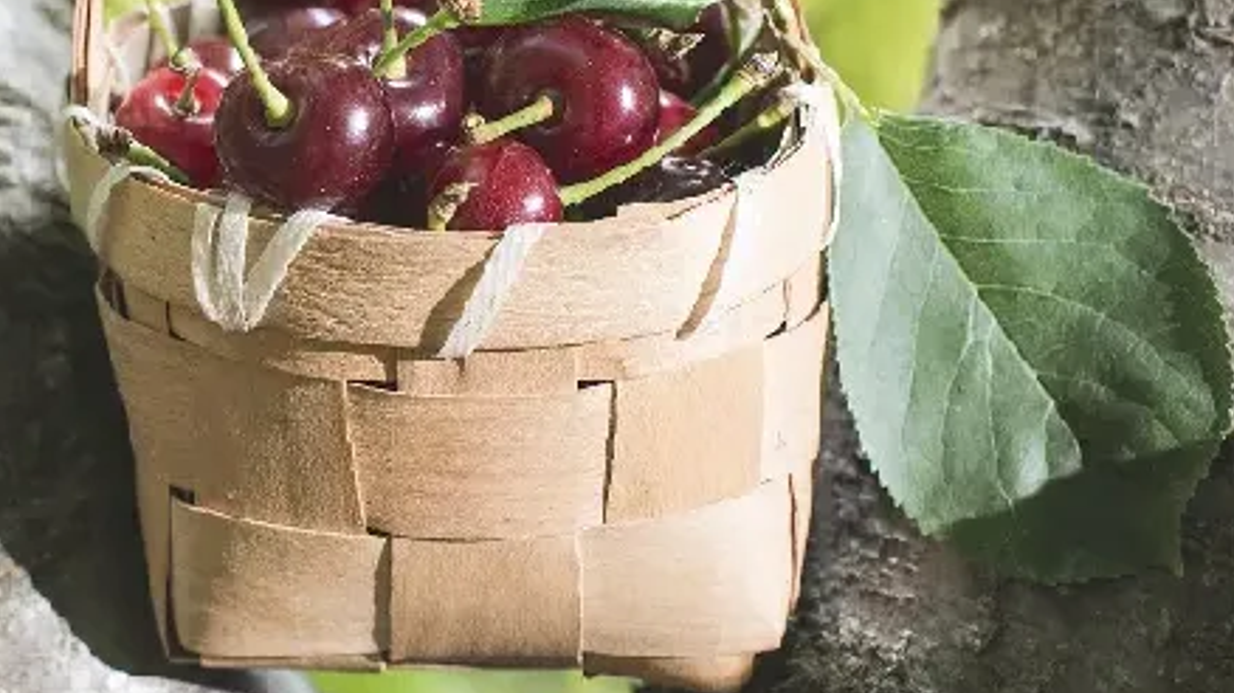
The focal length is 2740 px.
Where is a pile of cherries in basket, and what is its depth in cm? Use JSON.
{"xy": [412, 77], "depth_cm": 39.4}
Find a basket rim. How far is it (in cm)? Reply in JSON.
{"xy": [564, 226], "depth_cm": 35.7}
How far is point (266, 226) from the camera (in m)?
0.362
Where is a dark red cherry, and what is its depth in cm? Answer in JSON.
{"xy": [576, 94], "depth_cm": 38.2}
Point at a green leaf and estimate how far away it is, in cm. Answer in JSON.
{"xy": [1026, 345], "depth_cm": 39.8}
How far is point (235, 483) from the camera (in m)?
0.388
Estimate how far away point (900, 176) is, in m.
0.408
